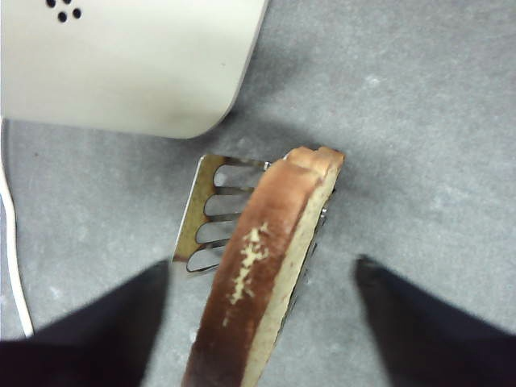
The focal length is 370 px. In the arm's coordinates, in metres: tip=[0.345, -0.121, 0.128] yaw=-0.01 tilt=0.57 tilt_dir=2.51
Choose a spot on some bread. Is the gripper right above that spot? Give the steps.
Bread: at (259, 270)
Spot straight below the gripper: (263, 267)
Gap right in the picture ~ 0.012 m
Gap up in the picture ~ 0.005 m
Picture right, in the arm's axes = (cos(yaw), sin(yaw)) = (cos(-0.01), sin(-0.01)) = (1.000, -0.010)
Picture up, in the arm's axes = (-sin(yaw), cos(yaw)) = (0.010, 1.000)
Move = gap right * picture right + gap up * picture up = 0.012 * (1.000, -0.010) + 0.005 * (0.010, 1.000) = (0.012, 0.005) m
Goal = tip + move = (0.345, -0.121) + (0.012, 0.005) = (0.357, -0.116) m
Distance to move = sqrt(0.012**2 + 0.005**2) = 0.013 m
Lined up (within 0.02 m)? 0.013 < 0.02, so yes
